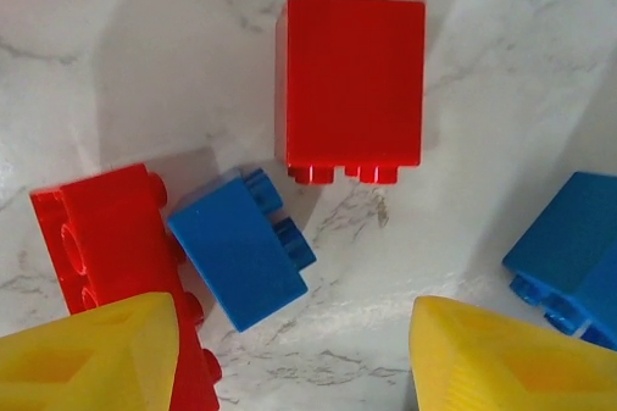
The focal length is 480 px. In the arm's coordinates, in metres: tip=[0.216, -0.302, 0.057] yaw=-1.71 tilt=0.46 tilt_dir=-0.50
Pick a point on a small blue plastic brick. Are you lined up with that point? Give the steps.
Small blue plastic brick: at (239, 257)
Going straight down, the gripper lands at: (284, 294)
Gap right in the image: about -0.010 m
Gap up in the image: about 0.010 m
Image right, in the arm's axes = (cos(yaw), sin(yaw)) = (cos(-1.71), sin(-1.71)) = (-0.139, -0.990)
Image up, in the arm's axes = (-sin(yaw), cos(yaw)) = (0.990, -0.139)
Move = gap right * image right + gap up * image up = -0.010 * (-0.139, -0.990) + 0.010 * (0.990, -0.139) = (0.011, 0.009) m
New position = tip + move = (0.216, -0.302) + (0.011, 0.009) = (0.227, -0.293) m
Distance to move = sqrt(0.011^2 + 0.009^2) = 0.014 m
Lined up (within 0.02 m)? 0.014 < 0.02, so yes
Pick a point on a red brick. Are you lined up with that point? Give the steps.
Red brick: at (115, 257)
Going straight down, the gripper lands at: (284, 294)
Gap right in the image: about -0.037 m
Gap up in the image: about 0.010 m
Image right, in the arm's axes = (cos(yaw), sin(yaw)) = (cos(-1.71), sin(-1.71)) = (-0.139, -0.990)
Image up, in the arm's axes = (-sin(yaw), cos(yaw)) = (0.990, -0.139)
Move = gap right * image right + gap up * image up = -0.037 * (-0.139, -0.990) + 0.010 * (0.990, -0.139) = (0.015, 0.035) m
New position = tip + move = (0.216, -0.302) + (0.015, 0.035) = (0.231, -0.267) m
Distance to move = sqrt(0.015^2 + 0.035^2) = 0.038 m
Lined up (within 0.02 m)? 0.038 >= 0.02, so no
